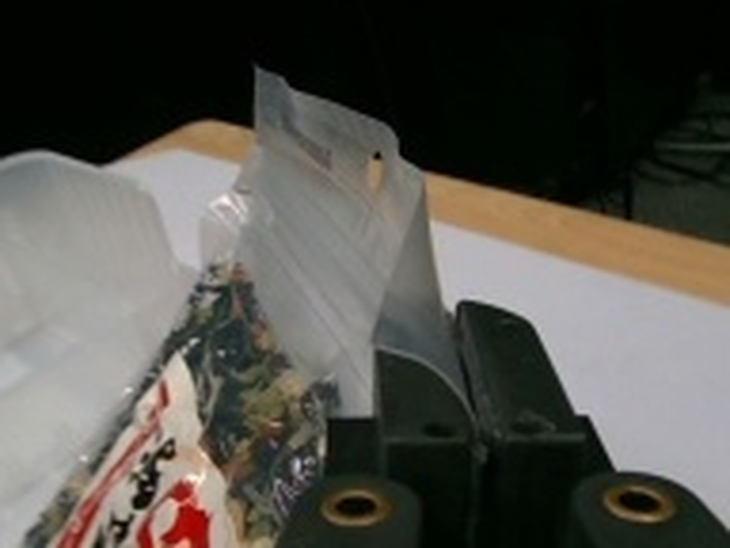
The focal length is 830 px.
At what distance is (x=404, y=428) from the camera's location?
0.270ft

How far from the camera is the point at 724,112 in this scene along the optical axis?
2063mm

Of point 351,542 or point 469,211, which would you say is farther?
point 469,211

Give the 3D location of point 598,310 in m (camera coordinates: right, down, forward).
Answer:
(0.113, 0.018, 0.396)

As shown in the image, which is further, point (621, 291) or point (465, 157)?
point (465, 157)

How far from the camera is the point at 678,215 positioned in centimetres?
173.4

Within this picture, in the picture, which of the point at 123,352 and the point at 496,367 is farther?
the point at 123,352

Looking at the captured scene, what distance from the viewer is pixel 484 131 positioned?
1.77m

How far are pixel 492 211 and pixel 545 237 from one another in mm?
49

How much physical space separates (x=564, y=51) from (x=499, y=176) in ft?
1.10

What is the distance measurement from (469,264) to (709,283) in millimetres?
124

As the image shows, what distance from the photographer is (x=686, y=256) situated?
44.3 centimetres

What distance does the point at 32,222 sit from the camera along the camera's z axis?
1.531 ft

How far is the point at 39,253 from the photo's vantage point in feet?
1.55

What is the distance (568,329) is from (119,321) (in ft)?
0.68

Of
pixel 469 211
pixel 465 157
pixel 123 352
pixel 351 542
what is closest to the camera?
pixel 351 542

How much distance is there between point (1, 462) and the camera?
0.35 m

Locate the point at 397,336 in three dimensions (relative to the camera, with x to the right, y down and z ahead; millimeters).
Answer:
(4, 9, 113)

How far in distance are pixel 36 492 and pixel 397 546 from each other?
13.47 inches

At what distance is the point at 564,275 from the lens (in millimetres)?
426

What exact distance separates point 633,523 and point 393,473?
0.02m

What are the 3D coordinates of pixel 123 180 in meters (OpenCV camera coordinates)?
(-0.117, -0.045, 0.406)

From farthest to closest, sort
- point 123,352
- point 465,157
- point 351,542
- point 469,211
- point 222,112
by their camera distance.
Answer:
point 465,157
point 222,112
point 469,211
point 123,352
point 351,542
